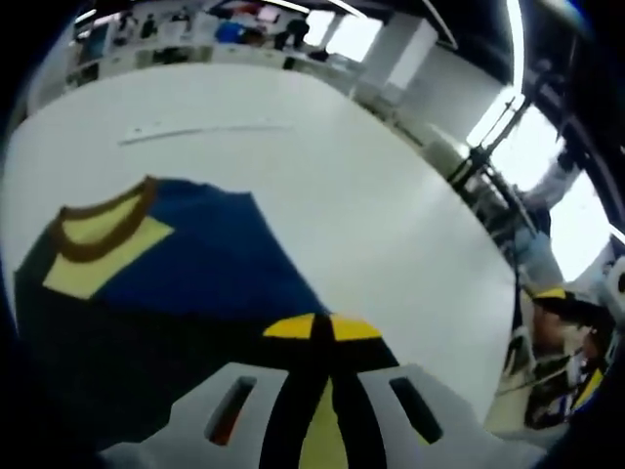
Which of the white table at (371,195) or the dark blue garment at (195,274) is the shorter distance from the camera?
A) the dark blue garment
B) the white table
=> A
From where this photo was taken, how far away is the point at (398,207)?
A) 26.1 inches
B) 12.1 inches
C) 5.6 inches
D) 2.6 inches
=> B
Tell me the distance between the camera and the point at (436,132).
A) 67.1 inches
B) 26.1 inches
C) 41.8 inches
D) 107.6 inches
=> A
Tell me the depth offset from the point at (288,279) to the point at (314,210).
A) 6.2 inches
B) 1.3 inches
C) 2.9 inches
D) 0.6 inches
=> C
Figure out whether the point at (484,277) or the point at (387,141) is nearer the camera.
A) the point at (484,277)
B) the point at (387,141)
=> A
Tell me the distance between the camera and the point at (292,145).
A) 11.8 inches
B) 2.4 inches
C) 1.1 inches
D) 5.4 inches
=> A
